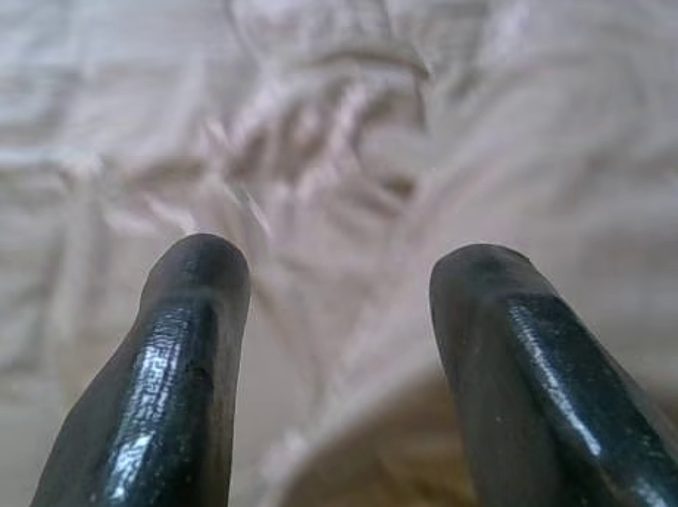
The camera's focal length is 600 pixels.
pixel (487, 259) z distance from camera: 9.5 centimeters
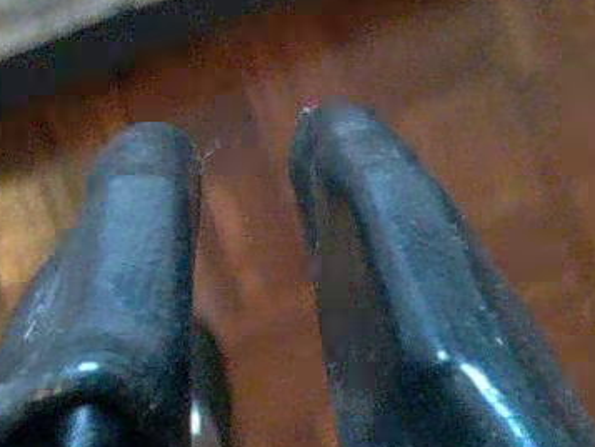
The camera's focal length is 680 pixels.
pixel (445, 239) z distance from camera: 6.6 centimeters
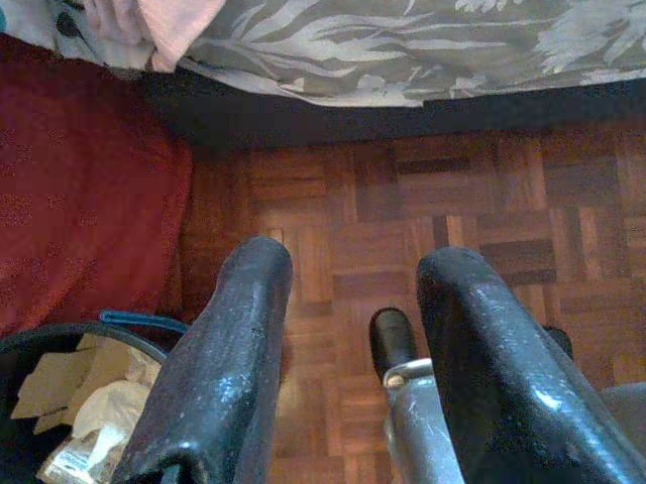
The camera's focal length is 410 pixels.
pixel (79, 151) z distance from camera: 44.3 centimeters
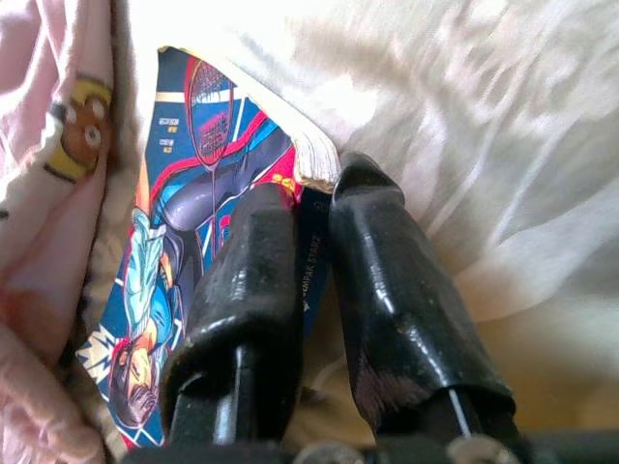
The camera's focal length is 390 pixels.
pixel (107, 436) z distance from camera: 24.2 centimeters
